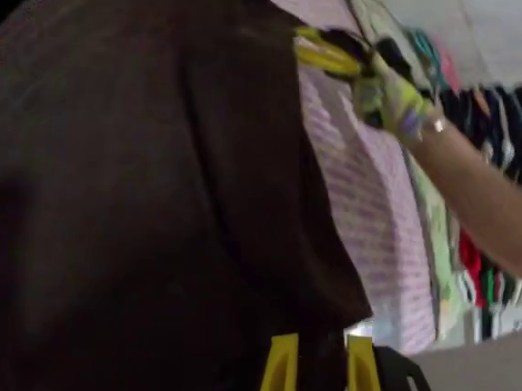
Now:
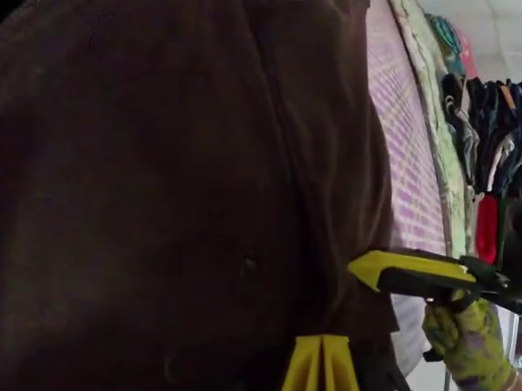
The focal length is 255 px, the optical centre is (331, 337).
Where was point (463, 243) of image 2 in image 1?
[446, 256]
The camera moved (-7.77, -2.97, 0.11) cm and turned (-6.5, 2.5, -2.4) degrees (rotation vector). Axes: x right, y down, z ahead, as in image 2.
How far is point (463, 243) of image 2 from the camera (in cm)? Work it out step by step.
Same point in image 1: (446, 256)
Lens distortion: too large to triangulate
Depth ≈ 74.3 cm
